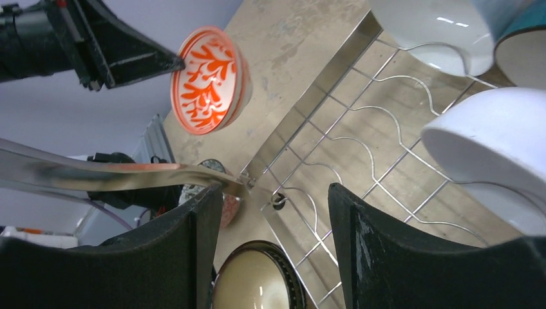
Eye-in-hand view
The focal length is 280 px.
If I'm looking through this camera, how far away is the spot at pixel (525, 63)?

Around 16.5 cm.

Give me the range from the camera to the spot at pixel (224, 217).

Around 38.6 cm.

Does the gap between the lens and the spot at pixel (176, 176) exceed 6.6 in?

Yes.

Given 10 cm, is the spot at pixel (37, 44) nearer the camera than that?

No.

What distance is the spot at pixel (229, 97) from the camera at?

Around 31.8 cm.

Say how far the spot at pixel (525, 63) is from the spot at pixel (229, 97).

Around 25.5 cm.

